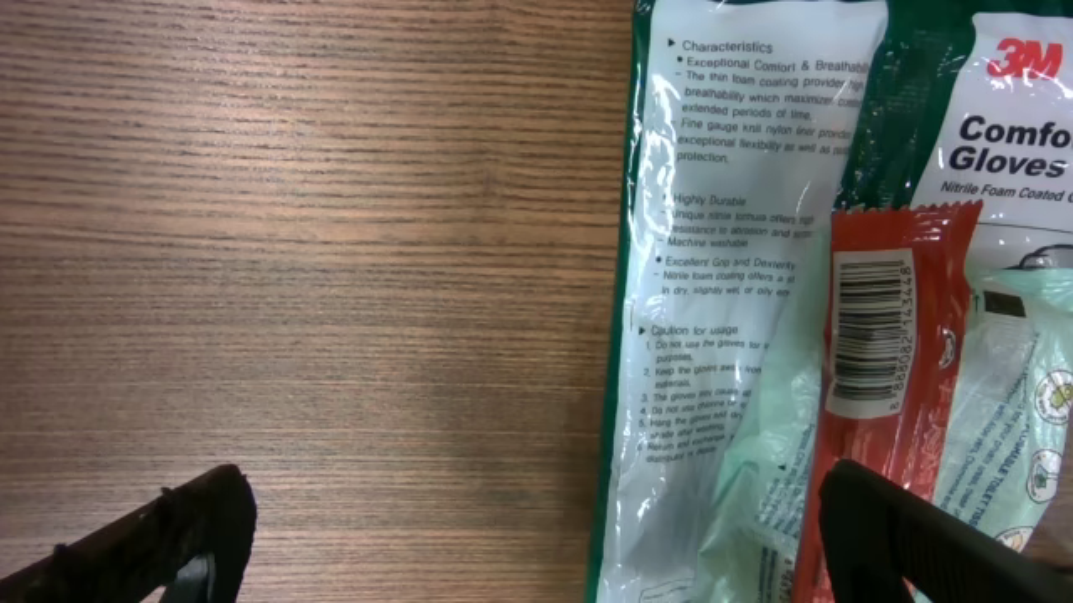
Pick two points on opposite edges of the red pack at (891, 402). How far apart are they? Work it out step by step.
Real size ≈ 2.6 cm
Opposite edges: (823, 396), (950, 409)
Size in the image = sqrt((950 - 823)^2 + (409 - 396)^2) = 128 px
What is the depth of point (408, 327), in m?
0.150
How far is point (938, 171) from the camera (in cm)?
13.0
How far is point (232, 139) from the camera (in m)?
0.136
